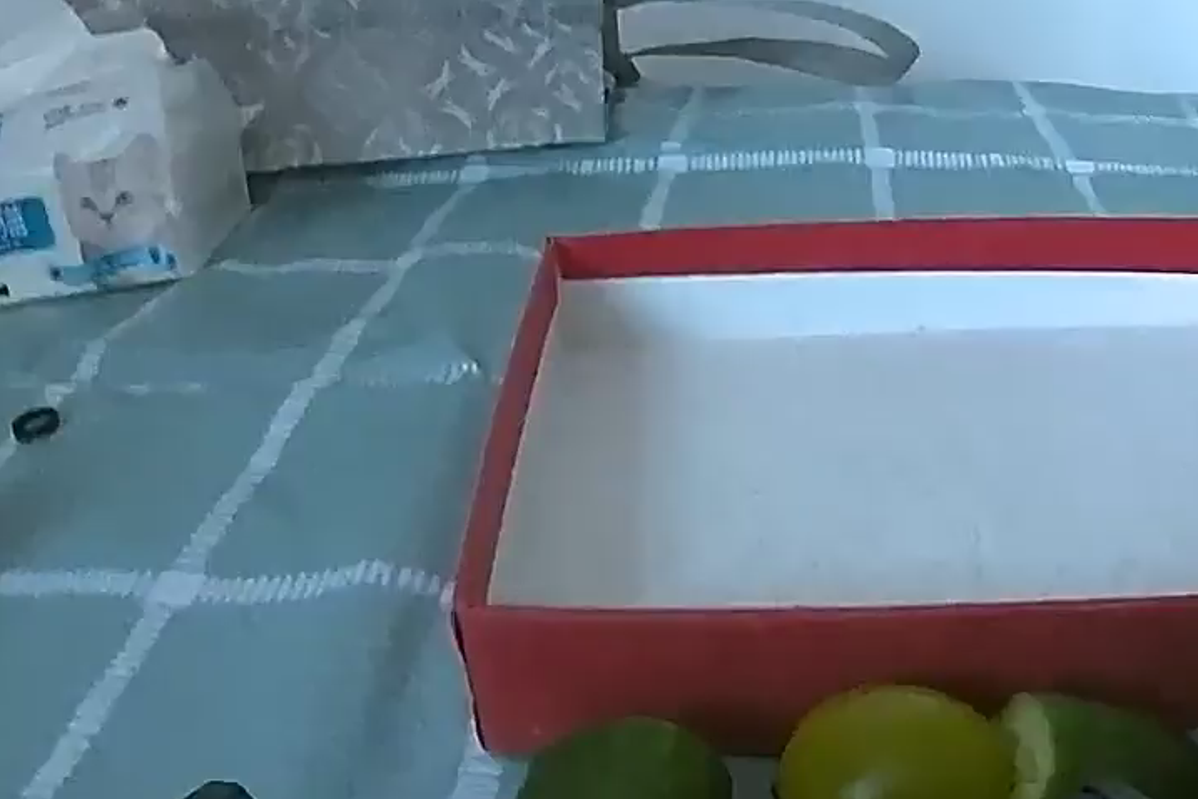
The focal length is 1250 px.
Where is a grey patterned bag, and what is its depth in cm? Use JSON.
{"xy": [366, 25], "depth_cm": 53.4}
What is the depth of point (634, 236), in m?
0.370
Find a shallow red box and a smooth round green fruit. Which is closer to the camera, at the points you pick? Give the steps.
Shallow red box: pixel (971, 457), depth ≈ 30.7 cm
Smooth round green fruit: pixel (896, 781), depth ≈ 18.3 cm
Comparison: 18.3 < 30.7
Closer to the camera: smooth round green fruit
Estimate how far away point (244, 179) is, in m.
0.522
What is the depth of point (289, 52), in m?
0.531
